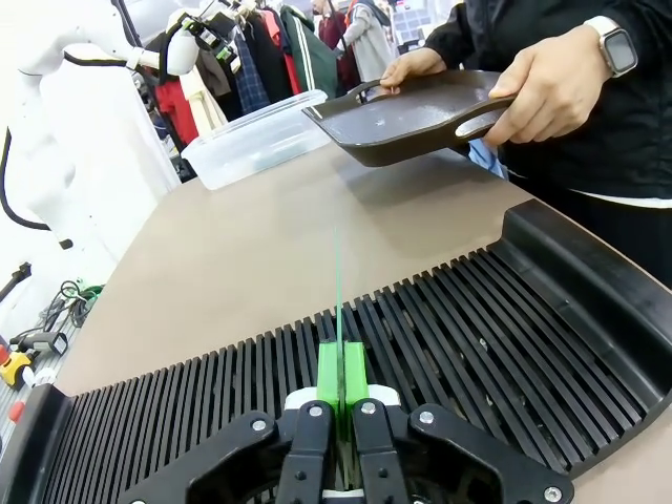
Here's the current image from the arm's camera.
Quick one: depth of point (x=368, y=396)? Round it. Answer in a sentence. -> Point (x=368, y=396) lies at roughly 11 cm from the camera.
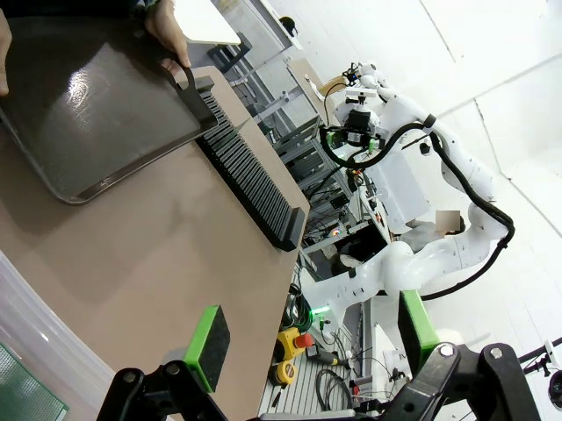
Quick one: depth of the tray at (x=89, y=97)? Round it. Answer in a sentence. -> The tray at (x=89, y=97) lies at roughly 38 cm from the camera.
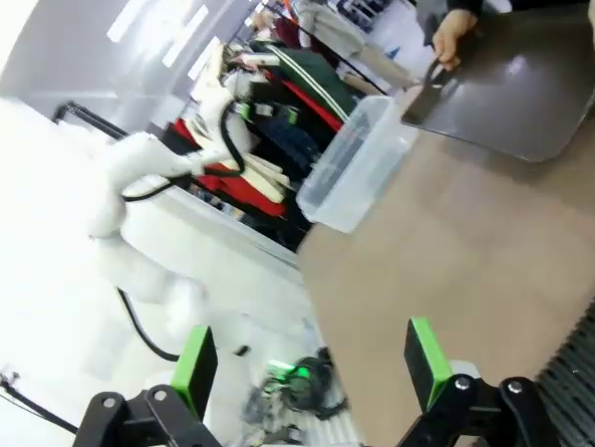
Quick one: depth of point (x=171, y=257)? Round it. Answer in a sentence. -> Point (x=171, y=257) lies at roughly 193 cm from the camera.
